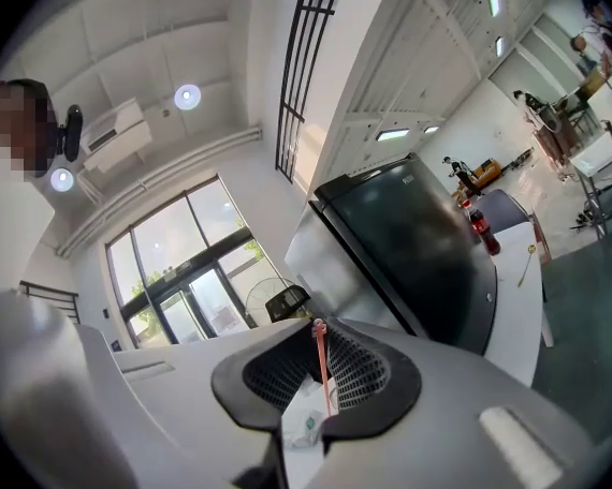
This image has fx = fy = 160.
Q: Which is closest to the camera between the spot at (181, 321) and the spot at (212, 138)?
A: Looking at the spot at (181, 321) and the spot at (212, 138), what sits nearer the lens is the spot at (181, 321).
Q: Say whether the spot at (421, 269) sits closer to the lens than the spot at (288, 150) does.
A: Yes.
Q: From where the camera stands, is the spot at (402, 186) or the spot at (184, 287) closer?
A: Checking the spot at (402, 186) against the spot at (184, 287), the one with less depth is the spot at (402, 186).
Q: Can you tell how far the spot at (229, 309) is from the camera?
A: The distance between the camera and the spot at (229, 309) comes out to 2.83 m.
